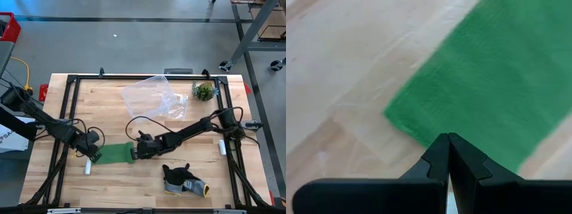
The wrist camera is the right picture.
Question: Can you estimate how far the surface at x=485, y=173 is from the flat strip near x=429, y=136?
Answer: 5.6 centimetres

Question: Say whether the flat strip near x=429, y=136 sits closer to the lens than the surface at x=539, y=152 does.
Answer: yep

Question: need distance the surface at x=539, y=152 to the surface at x=409, y=67
Answer: 11.0 centimetres

Question: Of the two, the surface at x=570, y=165 and the surface at x=409, y=67, which one is farther back?
Answer: the surface at x=570, y=165

Question: Please determine whether the surface at x=373, y=111 is closer to the camera than the surface at x=485, y=173.
Answer: nope

Question: How far off is the surface at x=374, y=15 from the surface at x=570, y=165?
Answer: 17.3 centimetres

Question: Has the surface at x=374, y=15 got more than 5 centimetres of space between it and the camera?
Answer: yep

Question: What's the camera's distance to the surface at x=345, y=87?
Answer: 9.8 centimetres

